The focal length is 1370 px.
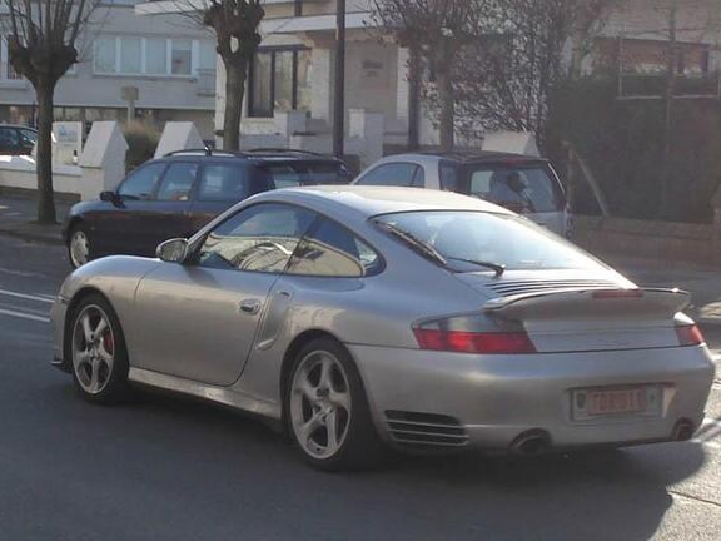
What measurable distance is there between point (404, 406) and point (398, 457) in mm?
749

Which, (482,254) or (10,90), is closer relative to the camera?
(482,254)

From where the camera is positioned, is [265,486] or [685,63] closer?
[265,486]

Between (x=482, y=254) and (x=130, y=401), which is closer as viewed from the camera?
(x=482, y=254)

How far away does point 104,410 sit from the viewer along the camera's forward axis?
8.66 m

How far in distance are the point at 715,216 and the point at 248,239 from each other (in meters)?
11.3

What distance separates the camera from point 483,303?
6.61 meters

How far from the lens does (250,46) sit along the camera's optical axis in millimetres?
22410

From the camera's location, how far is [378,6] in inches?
862

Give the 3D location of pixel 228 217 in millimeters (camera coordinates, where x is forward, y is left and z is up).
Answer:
(8244, 792, 319)

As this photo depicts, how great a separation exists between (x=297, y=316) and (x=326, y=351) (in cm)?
30

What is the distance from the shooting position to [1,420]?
8.33 meters

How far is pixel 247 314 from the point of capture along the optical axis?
24.9ft

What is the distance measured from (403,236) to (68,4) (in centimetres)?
1837

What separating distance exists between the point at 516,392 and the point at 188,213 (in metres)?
9.87

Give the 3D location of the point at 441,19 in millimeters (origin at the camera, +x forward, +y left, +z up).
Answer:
(20154, -1184, 3679)

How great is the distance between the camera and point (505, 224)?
25.6 ft

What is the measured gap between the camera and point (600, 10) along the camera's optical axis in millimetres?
21618

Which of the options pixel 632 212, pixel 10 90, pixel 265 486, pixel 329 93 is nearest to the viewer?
pixel 265 486

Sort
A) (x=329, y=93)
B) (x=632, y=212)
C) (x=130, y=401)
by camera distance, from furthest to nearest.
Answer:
(x=329, y=93) → (x=632, y=212) → (x=130, y=401)

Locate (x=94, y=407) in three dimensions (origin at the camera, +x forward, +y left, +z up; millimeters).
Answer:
(8722, 1687, -869)

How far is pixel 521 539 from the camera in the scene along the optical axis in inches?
238

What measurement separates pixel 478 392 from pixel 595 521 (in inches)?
31.3
